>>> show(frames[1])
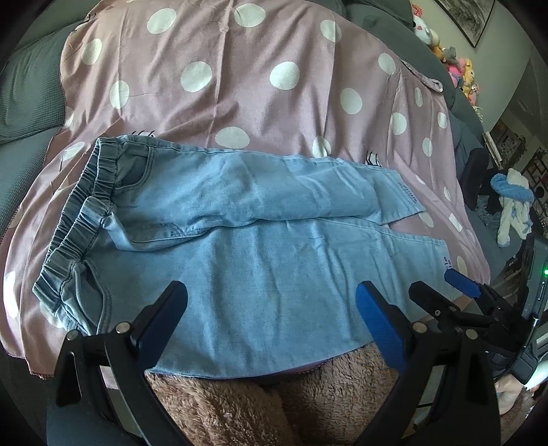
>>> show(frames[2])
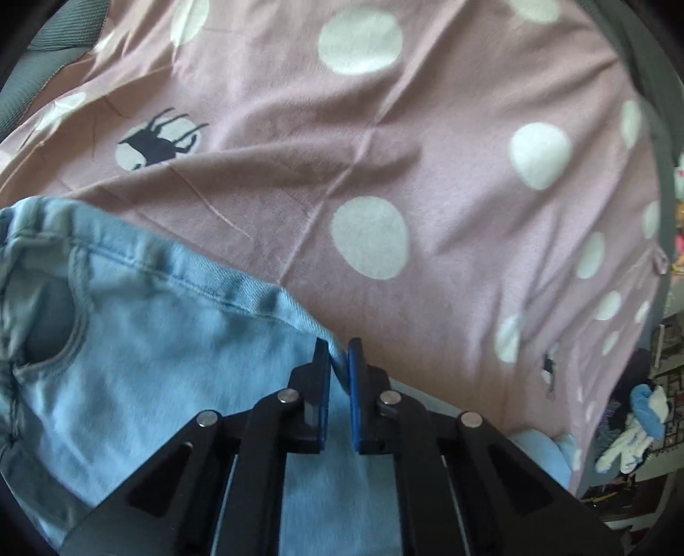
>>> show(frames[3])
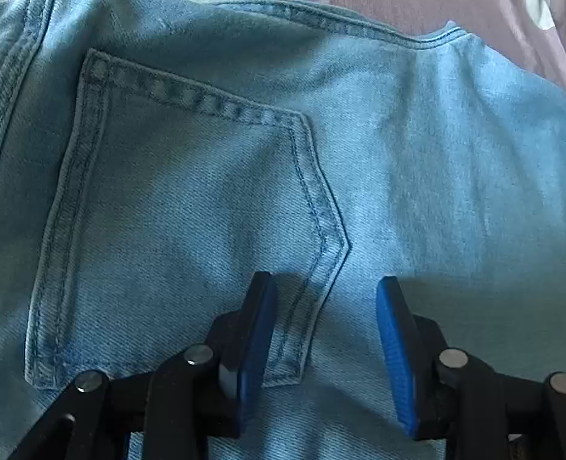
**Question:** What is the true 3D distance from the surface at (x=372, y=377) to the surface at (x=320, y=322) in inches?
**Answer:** 1.1

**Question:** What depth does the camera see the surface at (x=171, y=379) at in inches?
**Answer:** 3.0

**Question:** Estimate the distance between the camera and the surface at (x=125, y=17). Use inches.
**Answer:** 3.7

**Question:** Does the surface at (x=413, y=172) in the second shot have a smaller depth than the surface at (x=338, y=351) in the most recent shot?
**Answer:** no

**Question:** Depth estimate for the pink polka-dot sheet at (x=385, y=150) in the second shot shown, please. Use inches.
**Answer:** 7.7

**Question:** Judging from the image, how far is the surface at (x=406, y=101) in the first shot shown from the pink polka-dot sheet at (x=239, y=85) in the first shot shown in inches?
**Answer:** 19.1

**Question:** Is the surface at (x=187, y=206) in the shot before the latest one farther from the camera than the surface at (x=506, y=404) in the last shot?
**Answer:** yes

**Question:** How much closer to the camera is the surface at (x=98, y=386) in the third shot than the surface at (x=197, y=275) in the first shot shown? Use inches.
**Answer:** 5.0

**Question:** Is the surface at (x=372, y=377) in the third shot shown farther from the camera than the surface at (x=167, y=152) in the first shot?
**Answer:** no

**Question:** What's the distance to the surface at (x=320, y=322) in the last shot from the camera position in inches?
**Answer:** 4.8

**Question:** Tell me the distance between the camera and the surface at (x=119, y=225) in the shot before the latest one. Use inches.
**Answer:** 4.2

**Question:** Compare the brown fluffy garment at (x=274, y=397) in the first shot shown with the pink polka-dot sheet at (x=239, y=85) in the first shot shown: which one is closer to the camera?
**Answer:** brown fluffy garment

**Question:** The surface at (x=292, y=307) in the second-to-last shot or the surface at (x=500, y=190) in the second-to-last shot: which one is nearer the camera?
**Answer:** surface at (x=292, y=307) in the second-to-last shot

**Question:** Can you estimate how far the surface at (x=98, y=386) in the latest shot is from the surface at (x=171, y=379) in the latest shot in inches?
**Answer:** 0.7

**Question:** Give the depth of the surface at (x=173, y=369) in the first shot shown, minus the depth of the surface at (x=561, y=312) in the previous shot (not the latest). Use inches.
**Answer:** -5.3

